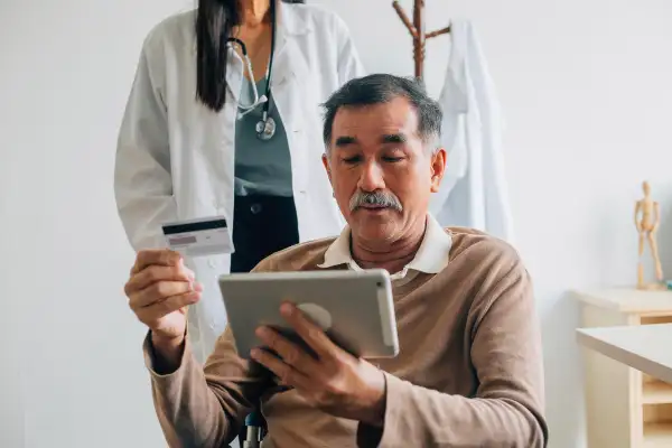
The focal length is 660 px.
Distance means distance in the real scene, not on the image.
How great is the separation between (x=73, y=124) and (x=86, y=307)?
0.59 metres

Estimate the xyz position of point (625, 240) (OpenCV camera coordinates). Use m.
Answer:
(1.02, 0.06, 2.31)

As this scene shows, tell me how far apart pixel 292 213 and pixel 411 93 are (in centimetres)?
49

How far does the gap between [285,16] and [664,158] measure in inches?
60.6

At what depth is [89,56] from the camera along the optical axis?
211 cm

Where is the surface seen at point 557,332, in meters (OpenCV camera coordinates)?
(0.77, 0.38, 2.29)

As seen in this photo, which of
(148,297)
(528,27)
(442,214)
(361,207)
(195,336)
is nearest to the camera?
(148,297)

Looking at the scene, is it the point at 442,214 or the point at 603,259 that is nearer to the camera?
the point at 442,214

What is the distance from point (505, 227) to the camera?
1.76 meters

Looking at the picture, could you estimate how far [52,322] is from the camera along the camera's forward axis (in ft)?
6.86

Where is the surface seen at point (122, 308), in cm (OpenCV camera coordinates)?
(-69, 27, 212)

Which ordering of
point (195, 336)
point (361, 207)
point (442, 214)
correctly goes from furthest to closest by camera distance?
point (442, 214) → point (195, 336) → point (361, 207)

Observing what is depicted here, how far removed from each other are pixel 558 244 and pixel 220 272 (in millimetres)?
1320

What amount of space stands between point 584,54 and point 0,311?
7.00 ft

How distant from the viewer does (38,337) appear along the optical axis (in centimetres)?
209

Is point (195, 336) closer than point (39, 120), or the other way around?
point (195, 336)

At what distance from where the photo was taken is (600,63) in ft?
7.59

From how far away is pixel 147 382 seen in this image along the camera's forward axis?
6.99 feet

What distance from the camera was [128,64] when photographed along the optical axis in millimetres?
2125

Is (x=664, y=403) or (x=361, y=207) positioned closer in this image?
(x=361, y=207)

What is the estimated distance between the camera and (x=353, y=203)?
1.02 meters

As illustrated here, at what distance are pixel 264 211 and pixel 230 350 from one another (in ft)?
1.40

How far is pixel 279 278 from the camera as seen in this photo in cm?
71
